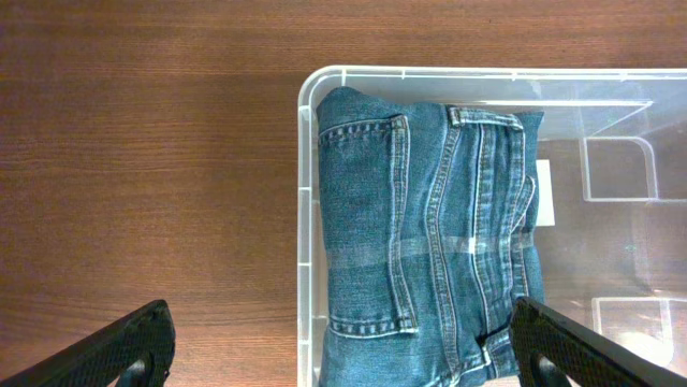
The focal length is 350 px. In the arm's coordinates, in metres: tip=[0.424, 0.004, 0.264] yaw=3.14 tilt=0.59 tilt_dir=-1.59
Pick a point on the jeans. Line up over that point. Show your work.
Jeans: at (427, 170)
Going straight down, the gripper lands at: (341, 274)
Error right in the picture ≈ 0.063 m
Error up in the picture ≈ 0.073 m
Picture right, in the arm's axes = (cos(yaw), sin(yaw)) = (cos(3.14), sin(3.14)) = (-1.000, 0.002)
Picture up, in the arm's axes = (-sin(yaw), cos(yaw)) = (-0.002, -1.000)
Move = error right * picture right + error up * picture up = 0.063 * (-1.000, 0.002) + 0.073 * (-0.002, -1.000) = (-0.063, -0.073) m
Target = tip + move = (0.424, 0.004) + (-0.063, -0.073) = (0.361, -0.069) m
Length of the move = sqrt((-0.063)^2 + (-0.073)^2) = 0.096 m
Already lined up (within 0.02 m)? 0.096 >= 0.02, so no
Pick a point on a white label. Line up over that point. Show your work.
White label: at (547, 213)
Going straight down, the gripper lands at: (341, 274)
Error right in the picture ≈ 0.226 m
Error up in the picture ≈ 0.052 m
Picture right, in the arm's axes = (cos(yaw), sin(yaw)) = (cos(3.14), sin(3.14)) = (-1.000, 0.002)
Picture up, in the arm's axes = (-sin(yaw), cos(yaw)) = (-0.002, -1.000)
Move = error right * picture right + error up * picture up = 0.226 * (-1.000, 0.002) + 0.052 * (-0.002, -1.000) = (-0.226, -0.052) m
Target = tip + move = (0.424, 0.004) + (-0.226, -0.052) = (0.198, -0.048) m
Length of the move = sqrt((-0.226)^2 + (-0.052)^2) = 0.232 m
Already lined up (within 0.02 m)? 0.232 >= 0.02, so no
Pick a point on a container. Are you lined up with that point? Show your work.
Container: at (612, 246)
Going straight down, the gripper lands at: (341, 274)
Error right in the picture ≈ 0.299 m
Error up in the picture ≈ 0.016 m
Picture right, in the arm's axes = (cos(yaw), sin(yaw)) = (cos(3.14), sin(3.14)) = (-1.000, 0.002)
Picture up, in the arm's axes = (-sin(yaw), cos(yaw)) = (-0.002, -1.000)
Move = error right * picture right + error up * picture up = 0.299 * (-1.000, 0.002) + 0.016 * (-0.002, -1.000) = (-0.299, -0.015) m
Target = tip + move = (0.424, 0.004) + (-0.299, -0.015) = (0.125, -0.011) m
Length of the move = sqrt((-0.299)^2 + (-0.015)^2) = 0.299 m
Lined up (within 0.02 m)? 0.299 >= 0.02, so no
